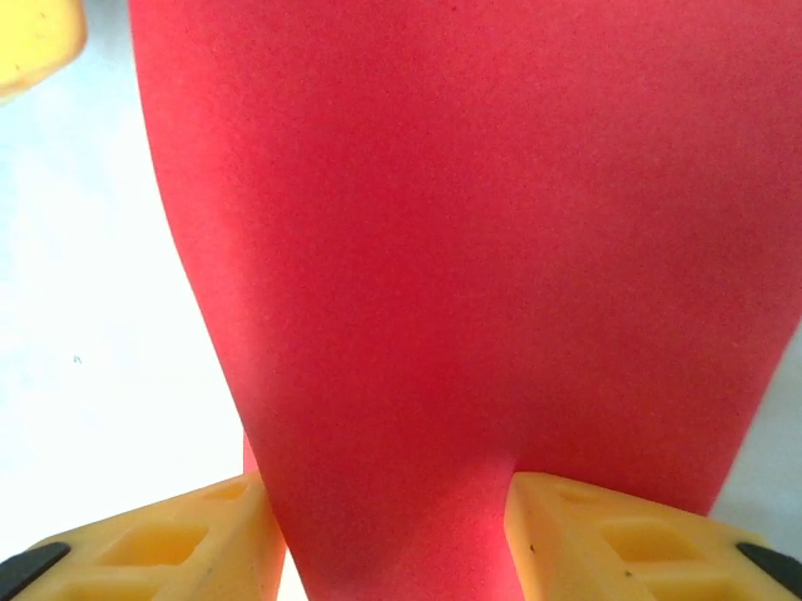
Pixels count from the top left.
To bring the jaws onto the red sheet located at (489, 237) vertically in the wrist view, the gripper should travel 5.0 cm up.
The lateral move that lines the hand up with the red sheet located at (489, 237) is 1.2 cm right.
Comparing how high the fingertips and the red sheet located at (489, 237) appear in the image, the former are lower.
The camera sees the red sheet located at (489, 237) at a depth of 7.3 cm.
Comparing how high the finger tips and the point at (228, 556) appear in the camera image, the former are higher.
